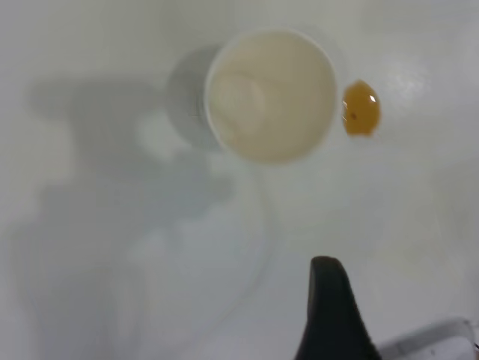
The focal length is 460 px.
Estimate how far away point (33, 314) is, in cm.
38.6
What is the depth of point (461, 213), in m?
0.48
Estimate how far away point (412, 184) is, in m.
0.46
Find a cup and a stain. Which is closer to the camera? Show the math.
Cup: pixel (271, 94), depth ≈ 36.3 cm
Stain: pixel (361, 109), depth ≈ 43.3 cm
Comparison: 36.3 < 43.3
Closer to the camera: cup
